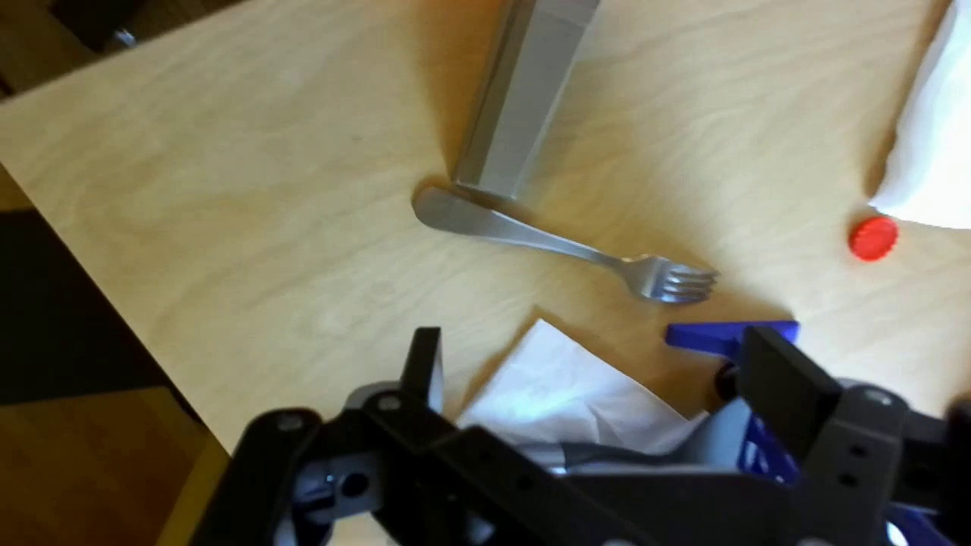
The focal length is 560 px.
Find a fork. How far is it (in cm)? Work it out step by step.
Location: (554, 243)
Endpoints: (417, 195), (710, 294)
Size in pixels = sqrt((710 - 417)**2 + (294 - 195)**2) = 309 px
Real size ~ 20.8 cm
Distance from the camera = focal length * real size / size in pixels = 560 * 20.8 / 309 = 37.7 cm
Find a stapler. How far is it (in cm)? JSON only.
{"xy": [526, 98], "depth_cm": 27.2}
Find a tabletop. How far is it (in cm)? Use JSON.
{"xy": [303, 198], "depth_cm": 32.5}
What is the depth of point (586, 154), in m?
0.338
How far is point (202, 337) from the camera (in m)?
0.352
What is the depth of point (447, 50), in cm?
30.3
